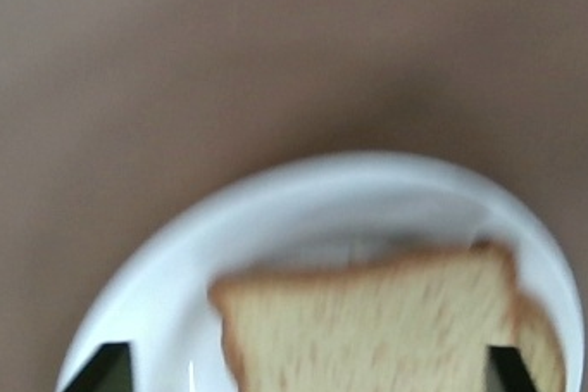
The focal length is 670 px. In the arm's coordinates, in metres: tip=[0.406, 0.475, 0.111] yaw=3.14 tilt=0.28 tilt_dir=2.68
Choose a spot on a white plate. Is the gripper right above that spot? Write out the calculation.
White plate: pixel (326, 209)
Spot straight below the gripper: (266, 228)
Gap right in the picture ≈ 0.022 m
Gap up in the picture ≈ 0.006 m
Picture right, in the arm's axes = (cos(yaw), sin(yaw)) = (cos(3.14), sin(3.14)) = (-1.000, 0.002)
Picture up, in the arm's axes = (-sin(yaw), cos(yaw)) = (-0.002, -1.000)
Move = gap right * picture right + gap up * picture up = 0.022 * (-1.000, 0.002) + 0.006 * (-0.002, -1.000) = (-0.022, -0.006) m
New position = tip + move = (0.406, 0.475) + (-0.022, -0.006) = (0.384, 0.469) m
Distance to move = sqrt((-0.022)^2 + (-0.006)^2) = 0.023 m
Lined up (within 0.02 m)? 0.023 >= 0.02, so no
